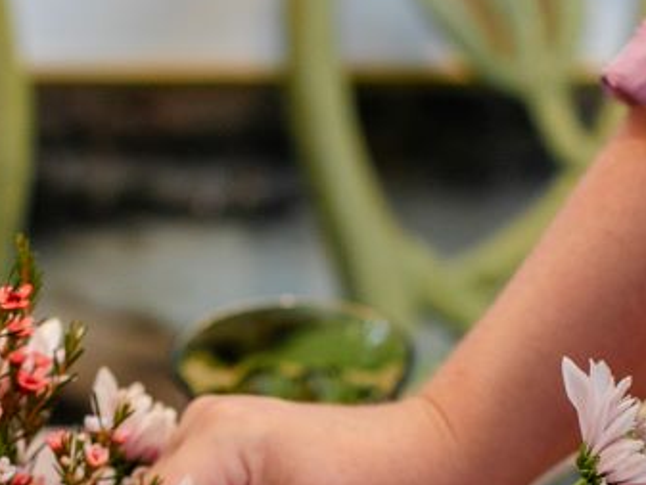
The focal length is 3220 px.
Question: How far into the scene is the teal ceramic bowl at <298, 351>, counting from the camera? Spell it out.
Answer: One hundred thirty-one centimetres

Question: How much length does the teal ceramic bowl at <298, 351> have? Spell it out.
Answer: Nine centimetres

